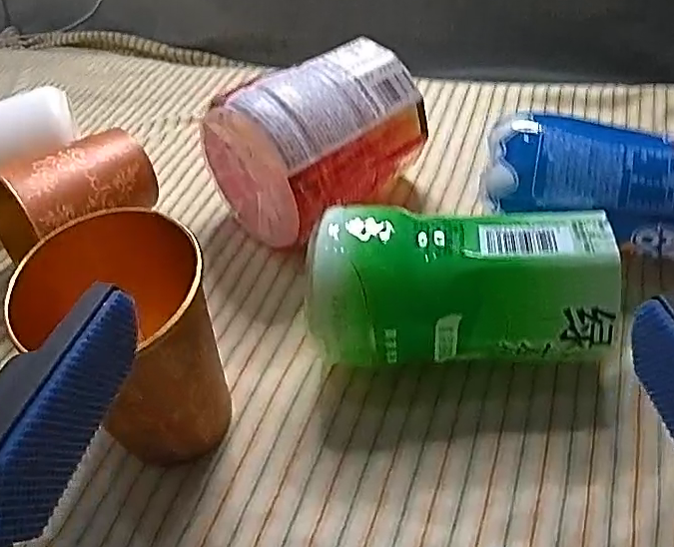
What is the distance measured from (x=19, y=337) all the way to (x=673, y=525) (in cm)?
23.3

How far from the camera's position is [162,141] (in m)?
0.411

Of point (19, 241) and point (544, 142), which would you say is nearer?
point (544, 142)

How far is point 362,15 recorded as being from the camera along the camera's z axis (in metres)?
0.467

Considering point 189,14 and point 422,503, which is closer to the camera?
point 422,503

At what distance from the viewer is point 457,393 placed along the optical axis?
247 millimetres

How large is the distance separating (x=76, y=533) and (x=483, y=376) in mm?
178

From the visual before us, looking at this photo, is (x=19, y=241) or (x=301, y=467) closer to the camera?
(x=301, y=467)

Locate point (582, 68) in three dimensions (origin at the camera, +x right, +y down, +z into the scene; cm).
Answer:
(19.4, -15.6, 43.8)

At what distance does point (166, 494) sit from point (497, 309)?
0.480 feet

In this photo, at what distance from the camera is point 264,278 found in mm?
310

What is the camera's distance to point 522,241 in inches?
8.91

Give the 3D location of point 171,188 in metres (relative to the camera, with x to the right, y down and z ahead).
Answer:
(-0.103, -0.050, 0.373)

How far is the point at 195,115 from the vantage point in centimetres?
43.0

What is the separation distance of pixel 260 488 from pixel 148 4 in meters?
0.464

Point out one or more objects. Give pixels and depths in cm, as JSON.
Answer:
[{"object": "red can", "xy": [318, 140], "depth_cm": 27.4}, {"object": "green can", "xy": [467, 289], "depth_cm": 22.1}]

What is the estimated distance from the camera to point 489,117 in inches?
15.09

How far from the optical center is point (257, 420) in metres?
0.250
